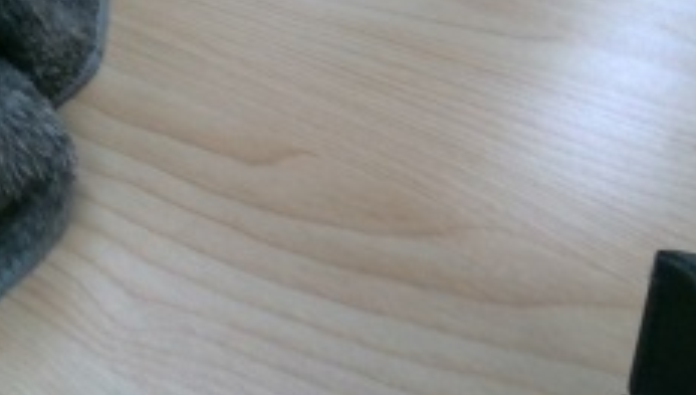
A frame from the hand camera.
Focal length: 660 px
- Estimate how far from the lens point x=128, y=363 is.
a) 6 inches b) 9 inches
- a
- What's the camera's distance to point x=387, y=384?
a) 10 inches b) 6 inches
- b
- Camera-to-point x=507, y=318 range?
a) 12 inches b) 7 inches
- b
